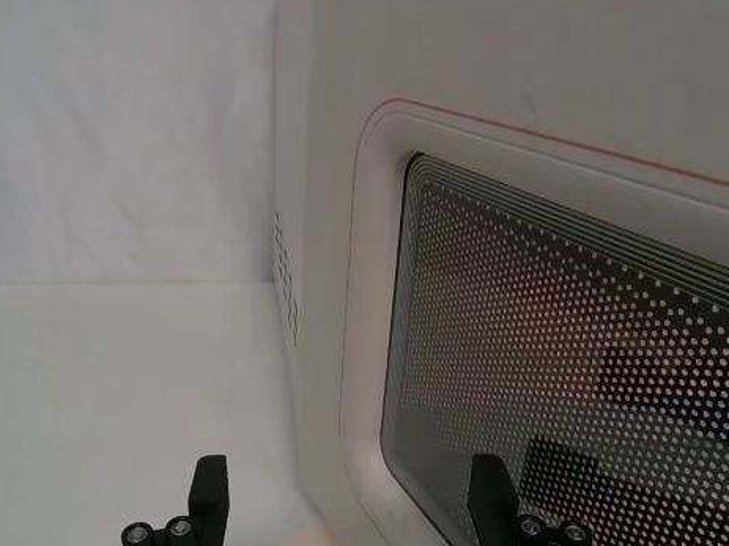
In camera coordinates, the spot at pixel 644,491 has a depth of 146 mm.
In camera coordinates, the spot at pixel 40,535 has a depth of 288 mm.
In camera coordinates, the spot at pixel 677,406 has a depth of 136 mm.
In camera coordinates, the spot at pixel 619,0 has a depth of 124 mm.
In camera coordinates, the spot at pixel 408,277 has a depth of 218 mm.
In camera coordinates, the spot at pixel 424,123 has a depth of 185 mm.
